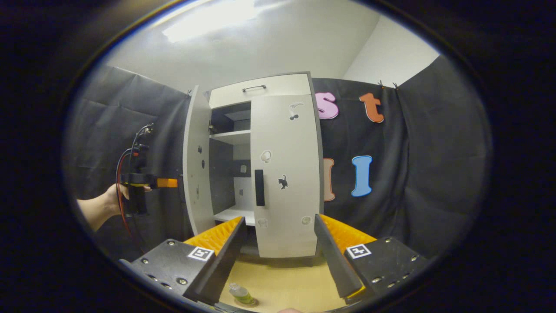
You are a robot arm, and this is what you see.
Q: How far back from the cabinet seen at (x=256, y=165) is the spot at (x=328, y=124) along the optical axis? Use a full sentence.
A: The difference in camera distance, the spot at (x=328, y=124) minus the cabinet seen at (x=256, y=165), is 0.324 m.
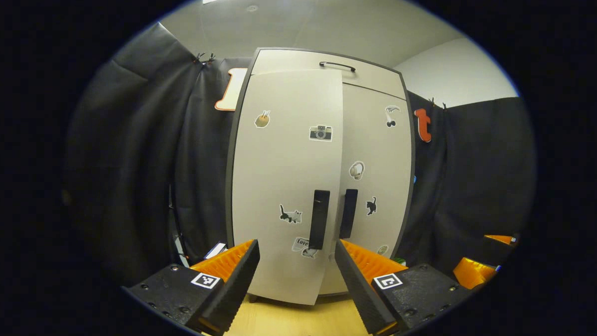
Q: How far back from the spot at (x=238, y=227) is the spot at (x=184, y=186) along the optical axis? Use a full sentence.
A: The difference in camera distance, the spot at (x=184, y=186) minus the spot at (x=238, y=227), is 0.282 m.
